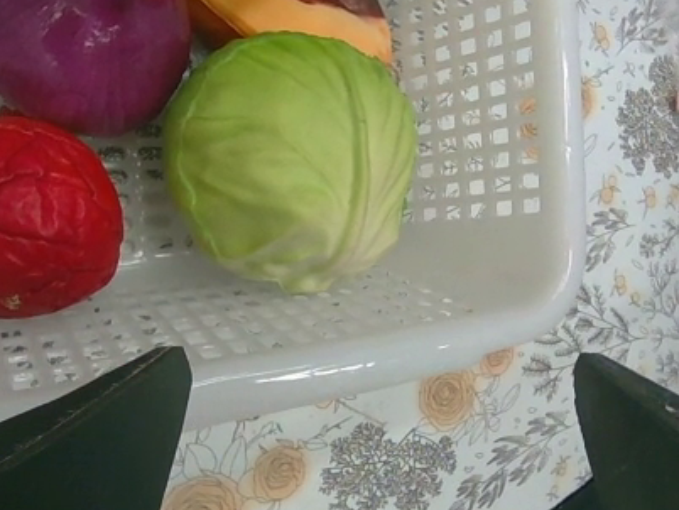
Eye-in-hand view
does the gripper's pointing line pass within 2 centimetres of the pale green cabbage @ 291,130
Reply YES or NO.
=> NO.
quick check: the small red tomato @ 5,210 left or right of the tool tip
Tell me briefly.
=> Going by the photo, left.
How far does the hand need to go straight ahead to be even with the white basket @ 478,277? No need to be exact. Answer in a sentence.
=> The white basket @ 478,277 is 10 centimetres ahead.
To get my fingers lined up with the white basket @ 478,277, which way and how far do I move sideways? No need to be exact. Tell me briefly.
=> 4 centimetres to the right.
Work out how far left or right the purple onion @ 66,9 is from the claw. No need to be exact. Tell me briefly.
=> 10 centimetres to the left.
